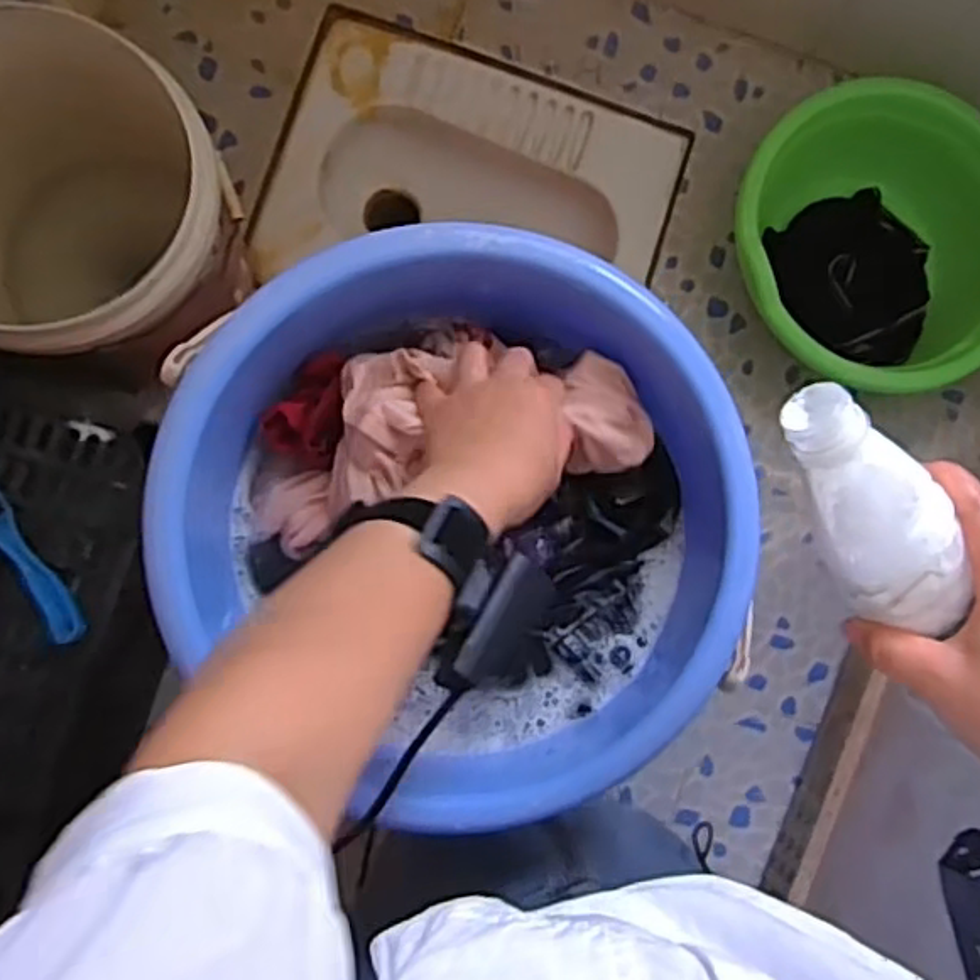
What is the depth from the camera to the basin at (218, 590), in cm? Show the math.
Edge pixels: (142, 524), (759, 524)
Actual span across the view ≈ 36.2 cm
Span in pixels = 759 − 142 = 617 px
Focal length ≈ 970 px
Distance from the camera = focal length × actual span / span in pixels = 970 × 36.2 / 617 = 56.9 cm
